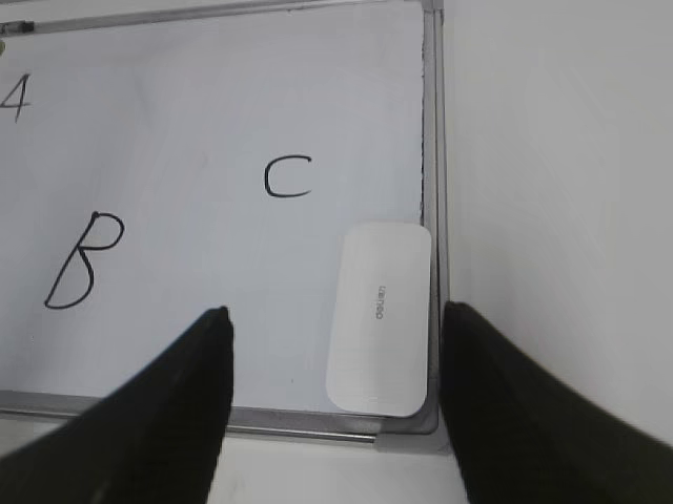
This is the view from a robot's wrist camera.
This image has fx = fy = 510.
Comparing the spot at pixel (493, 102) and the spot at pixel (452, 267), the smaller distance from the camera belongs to the spot at pixel (452, 267).
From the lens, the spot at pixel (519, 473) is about seventy-eight millimetres away.
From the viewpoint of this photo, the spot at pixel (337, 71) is four hundred ninety-eight millimetres away.
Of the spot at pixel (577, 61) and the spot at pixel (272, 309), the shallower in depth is the spot at pixel (272, 309).
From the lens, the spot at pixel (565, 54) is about four hundred sixty-nine millimetres away.
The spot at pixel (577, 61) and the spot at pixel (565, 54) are fourteen millimetres apart.
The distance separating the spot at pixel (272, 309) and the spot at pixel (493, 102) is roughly two hundred sixty-two millimetres.
